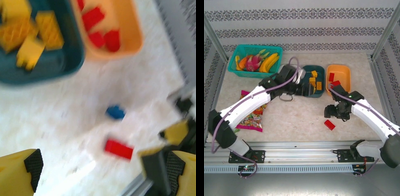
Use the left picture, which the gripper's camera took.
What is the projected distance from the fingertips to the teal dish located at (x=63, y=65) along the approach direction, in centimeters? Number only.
26

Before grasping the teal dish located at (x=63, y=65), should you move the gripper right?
No

